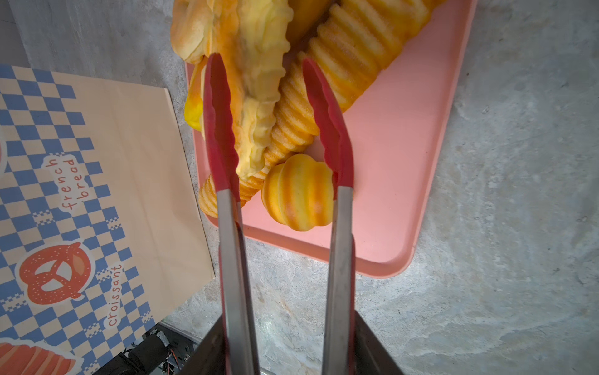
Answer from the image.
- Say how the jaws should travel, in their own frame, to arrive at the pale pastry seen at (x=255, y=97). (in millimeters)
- The TCP reaches the pale pastry seen at (x=255, y=97) after a tool-frame translation of 27 mm to the left, 81 mm up and 105 mm forward.
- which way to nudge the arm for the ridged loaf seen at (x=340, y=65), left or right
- Pretty sure it's right.
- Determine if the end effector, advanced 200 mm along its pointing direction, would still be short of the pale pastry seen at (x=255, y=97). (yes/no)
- No
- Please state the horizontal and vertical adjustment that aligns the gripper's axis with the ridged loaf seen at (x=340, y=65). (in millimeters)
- Shift 37 mm to the right and 101 mm up.
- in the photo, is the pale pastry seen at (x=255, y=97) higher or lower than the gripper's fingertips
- The pale pastry seen at (x=255, y=97) is higher in the photo.
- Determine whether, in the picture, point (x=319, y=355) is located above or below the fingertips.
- In the picture, point (x=319, y=355) is below the fingertips.
